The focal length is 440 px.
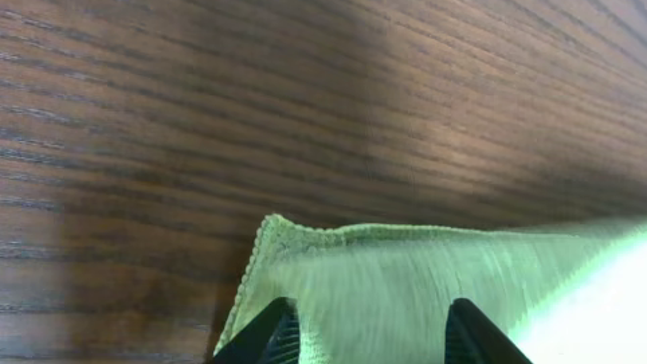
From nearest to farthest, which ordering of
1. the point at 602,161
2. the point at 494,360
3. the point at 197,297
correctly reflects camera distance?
the point at 494,360 → the point at 197,297 → the point at 602,161

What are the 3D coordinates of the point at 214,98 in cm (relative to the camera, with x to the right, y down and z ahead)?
(-3.0, -2.3, 12.3)

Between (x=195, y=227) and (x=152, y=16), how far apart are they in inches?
2.23

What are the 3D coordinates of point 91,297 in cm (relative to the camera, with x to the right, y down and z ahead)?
(-5.5, 2.7, 11.0)

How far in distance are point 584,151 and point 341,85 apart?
127mm

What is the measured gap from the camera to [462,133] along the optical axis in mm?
160

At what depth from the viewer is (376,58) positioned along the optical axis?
146mm

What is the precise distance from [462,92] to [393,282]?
0.077 m

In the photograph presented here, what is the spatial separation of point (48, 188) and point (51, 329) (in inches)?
1.27

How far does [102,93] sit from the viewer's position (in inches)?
4.43

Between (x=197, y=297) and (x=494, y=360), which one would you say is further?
(x=197, y=297)

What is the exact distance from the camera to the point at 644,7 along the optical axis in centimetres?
21.9

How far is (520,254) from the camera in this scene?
160 millimetres

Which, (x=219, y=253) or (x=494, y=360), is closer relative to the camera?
(x=494, y=360)

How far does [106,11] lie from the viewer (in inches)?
4.48

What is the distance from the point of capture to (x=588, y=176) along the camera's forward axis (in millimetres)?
190

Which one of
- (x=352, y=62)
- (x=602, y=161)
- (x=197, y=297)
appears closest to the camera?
(x=197, y=297)

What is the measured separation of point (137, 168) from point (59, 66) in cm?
3.0

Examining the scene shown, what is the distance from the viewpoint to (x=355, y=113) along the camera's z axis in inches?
5.57

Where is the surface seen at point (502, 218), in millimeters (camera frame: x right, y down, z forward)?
(71, 14, 166)

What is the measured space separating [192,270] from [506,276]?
0.108 m

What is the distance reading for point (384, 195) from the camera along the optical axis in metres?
0.145

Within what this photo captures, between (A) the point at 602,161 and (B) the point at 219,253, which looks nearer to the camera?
(B) the point at 219,253
